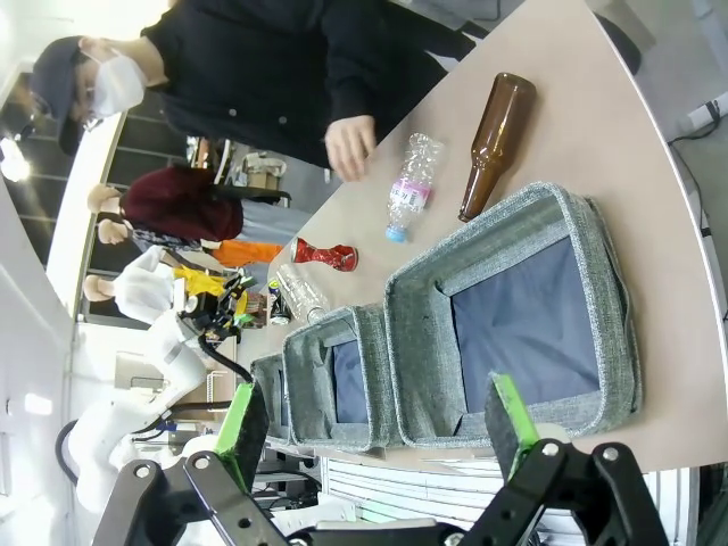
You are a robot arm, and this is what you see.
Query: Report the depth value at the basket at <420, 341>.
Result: Around 555 mm.
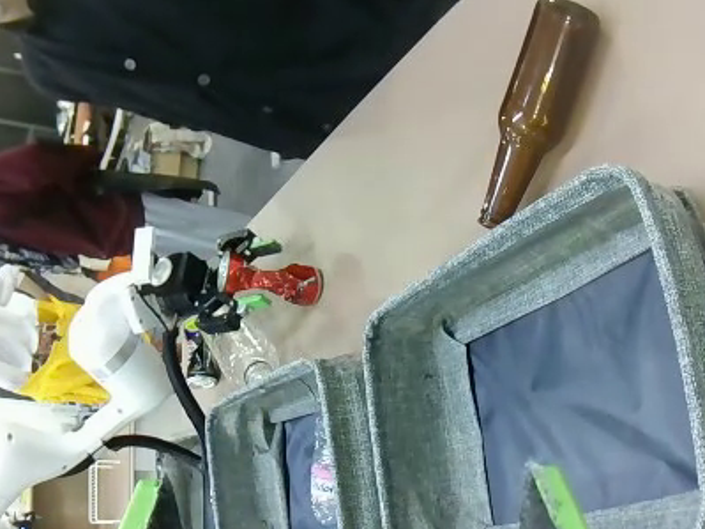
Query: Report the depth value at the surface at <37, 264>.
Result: Around 2252 mm.
